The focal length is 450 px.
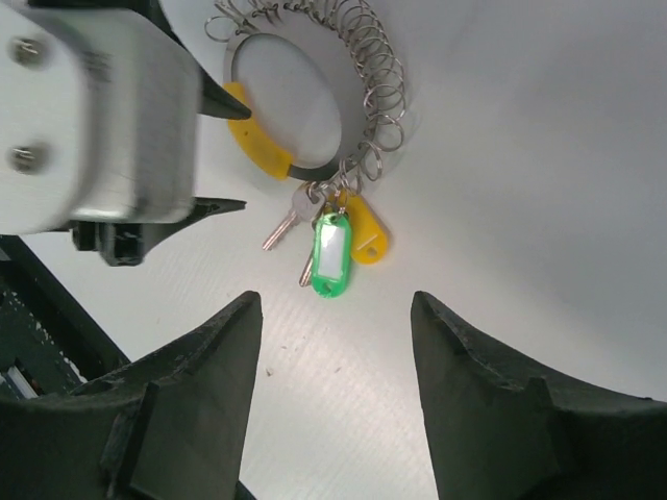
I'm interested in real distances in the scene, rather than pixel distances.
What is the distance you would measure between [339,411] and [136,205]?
7.70 inches

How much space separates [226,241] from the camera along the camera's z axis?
29.0 cm

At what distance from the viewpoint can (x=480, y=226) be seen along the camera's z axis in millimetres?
224

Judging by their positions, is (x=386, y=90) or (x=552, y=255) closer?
(x=552, y=255)

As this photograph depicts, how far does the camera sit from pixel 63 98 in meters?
0.080

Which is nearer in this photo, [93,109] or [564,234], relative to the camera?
[93,109]

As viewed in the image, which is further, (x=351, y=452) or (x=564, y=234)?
(x=351, y=452)

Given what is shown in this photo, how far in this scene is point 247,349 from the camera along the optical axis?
0.404ft

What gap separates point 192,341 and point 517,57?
0.681ft

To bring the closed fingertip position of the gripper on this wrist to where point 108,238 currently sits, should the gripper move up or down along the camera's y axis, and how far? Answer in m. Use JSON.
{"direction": "up", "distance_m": 0.021}

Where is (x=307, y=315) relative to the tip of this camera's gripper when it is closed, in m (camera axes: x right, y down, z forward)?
(-0.015, 0.021, 0.114)

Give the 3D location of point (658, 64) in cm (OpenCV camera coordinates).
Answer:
(14.4, -8.3, 19.5)

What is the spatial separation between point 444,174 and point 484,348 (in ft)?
0.502

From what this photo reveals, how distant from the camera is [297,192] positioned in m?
0.269

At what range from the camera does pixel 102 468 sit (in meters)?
0.055

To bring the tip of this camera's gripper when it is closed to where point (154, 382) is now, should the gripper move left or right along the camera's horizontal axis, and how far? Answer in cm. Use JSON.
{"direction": "left", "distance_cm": 3.1}

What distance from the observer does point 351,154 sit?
25.6 cm

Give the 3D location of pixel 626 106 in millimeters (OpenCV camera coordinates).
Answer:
(133, -65, 199)

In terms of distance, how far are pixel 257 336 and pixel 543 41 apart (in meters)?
0.195

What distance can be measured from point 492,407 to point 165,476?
0.170 feet

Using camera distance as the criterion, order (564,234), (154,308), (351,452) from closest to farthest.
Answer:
(564,234)
(351,452)
(154,308)

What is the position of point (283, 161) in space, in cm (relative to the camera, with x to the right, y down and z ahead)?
(-3.0, -5.3, 27.3)

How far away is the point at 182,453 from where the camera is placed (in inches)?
2.93

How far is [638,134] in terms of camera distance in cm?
19.7

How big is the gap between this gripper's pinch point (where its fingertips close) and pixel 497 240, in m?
0.110

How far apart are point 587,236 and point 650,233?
0.025m

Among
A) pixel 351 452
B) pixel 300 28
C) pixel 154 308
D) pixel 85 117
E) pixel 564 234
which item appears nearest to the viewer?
pixel 85 117
